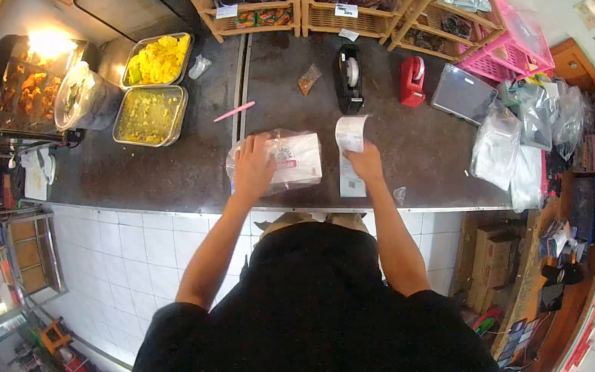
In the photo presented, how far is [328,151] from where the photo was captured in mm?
701

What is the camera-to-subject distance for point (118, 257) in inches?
59.31

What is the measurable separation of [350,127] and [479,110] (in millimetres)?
564

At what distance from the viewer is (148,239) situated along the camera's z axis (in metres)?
1.545

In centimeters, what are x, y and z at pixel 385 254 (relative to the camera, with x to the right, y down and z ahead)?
(17.5, 13.7, 43.2)

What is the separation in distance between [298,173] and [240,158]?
0.481ft

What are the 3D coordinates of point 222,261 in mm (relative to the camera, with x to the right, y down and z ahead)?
(-146, 145, 420)

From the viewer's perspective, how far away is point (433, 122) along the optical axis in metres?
0.691

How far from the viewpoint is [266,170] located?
533mm

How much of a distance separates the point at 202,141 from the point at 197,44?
0.369 meters

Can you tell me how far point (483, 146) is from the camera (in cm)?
66.3

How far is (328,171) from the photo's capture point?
69.6 centimetres

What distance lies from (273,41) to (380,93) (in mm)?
398

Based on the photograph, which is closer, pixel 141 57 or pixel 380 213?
pixel 380 213

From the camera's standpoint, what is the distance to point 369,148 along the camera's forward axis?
0.544 metres

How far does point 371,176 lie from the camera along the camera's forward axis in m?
0.520

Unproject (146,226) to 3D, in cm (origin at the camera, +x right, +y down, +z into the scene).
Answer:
(-118.7, 30.5, 153.9)

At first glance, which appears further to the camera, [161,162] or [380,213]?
[161,162]

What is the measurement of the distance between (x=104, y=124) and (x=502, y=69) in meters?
1.724

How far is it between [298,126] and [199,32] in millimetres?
531
